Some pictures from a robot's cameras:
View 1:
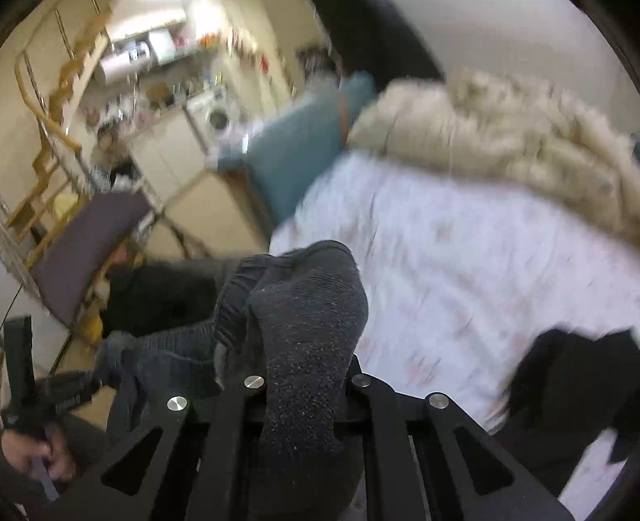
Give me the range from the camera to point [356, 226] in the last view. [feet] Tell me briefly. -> Close to 1.6 ft.
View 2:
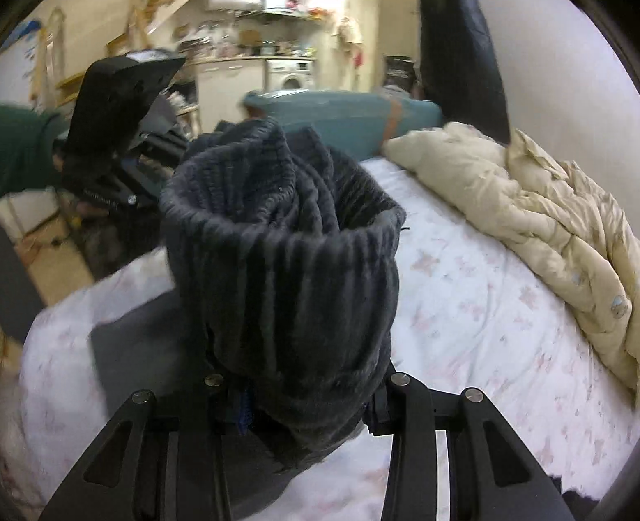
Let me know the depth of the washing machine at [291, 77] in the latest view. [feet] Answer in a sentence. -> That's 7.2 ft.
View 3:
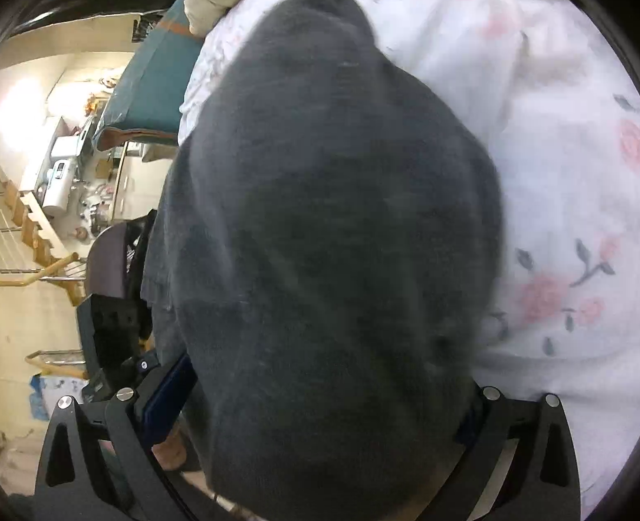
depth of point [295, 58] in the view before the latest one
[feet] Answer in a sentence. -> It's about 6.7 ft away.
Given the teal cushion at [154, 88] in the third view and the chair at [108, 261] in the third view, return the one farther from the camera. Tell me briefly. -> The chair, I'd say.
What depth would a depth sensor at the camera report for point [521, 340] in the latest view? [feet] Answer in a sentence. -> I'd estimate 0.3 ft.
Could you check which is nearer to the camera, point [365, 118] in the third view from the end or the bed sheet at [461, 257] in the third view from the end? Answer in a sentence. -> The bed sheet at [461, 257] in the third view from the end is nearer.
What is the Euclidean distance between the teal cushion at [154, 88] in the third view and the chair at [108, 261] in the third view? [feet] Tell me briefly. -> Somewhere around 1.7 ft.
